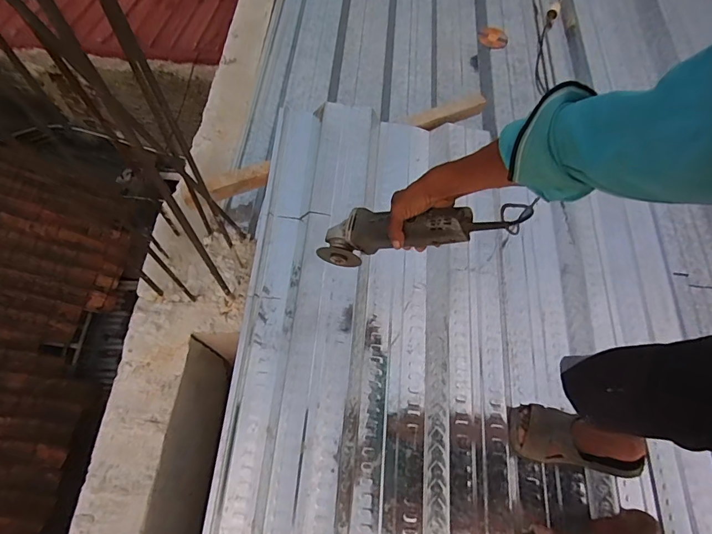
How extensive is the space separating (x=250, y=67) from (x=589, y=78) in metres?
1.206

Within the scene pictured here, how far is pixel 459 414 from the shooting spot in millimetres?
873

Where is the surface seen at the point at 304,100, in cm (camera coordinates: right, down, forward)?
(-16.1, -52.2, 133.7)

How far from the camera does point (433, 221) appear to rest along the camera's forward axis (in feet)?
2.033

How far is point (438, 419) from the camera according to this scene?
87.8 cm

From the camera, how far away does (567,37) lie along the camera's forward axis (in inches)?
63.29

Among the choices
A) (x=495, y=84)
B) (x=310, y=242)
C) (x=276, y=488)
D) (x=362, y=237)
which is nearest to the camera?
(x=362, y=237)

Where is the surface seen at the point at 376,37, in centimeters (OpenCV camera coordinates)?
(7.4, -84.1, 156.2)

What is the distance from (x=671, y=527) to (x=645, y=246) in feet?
2.000

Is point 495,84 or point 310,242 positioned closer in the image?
point 310,242

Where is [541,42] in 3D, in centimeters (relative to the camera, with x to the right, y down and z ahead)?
(68.4, -82.8, 157.5)

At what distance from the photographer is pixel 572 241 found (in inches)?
41.49

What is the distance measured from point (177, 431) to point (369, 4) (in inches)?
63.28

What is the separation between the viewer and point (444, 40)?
1.597 metres

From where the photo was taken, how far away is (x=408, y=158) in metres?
1.178

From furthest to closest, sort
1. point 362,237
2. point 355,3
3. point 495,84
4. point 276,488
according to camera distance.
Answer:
point 355,3, point 495,84, point 276,488, point 362,237

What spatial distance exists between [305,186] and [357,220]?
16.18 inches

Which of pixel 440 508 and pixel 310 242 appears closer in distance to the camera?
pixel 440 508

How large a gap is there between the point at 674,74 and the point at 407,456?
0.773 m

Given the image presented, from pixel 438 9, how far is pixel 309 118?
0.860m

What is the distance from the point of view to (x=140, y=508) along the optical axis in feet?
2.886

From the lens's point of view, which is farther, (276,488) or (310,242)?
(310,242)

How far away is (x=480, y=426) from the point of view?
87.2cm
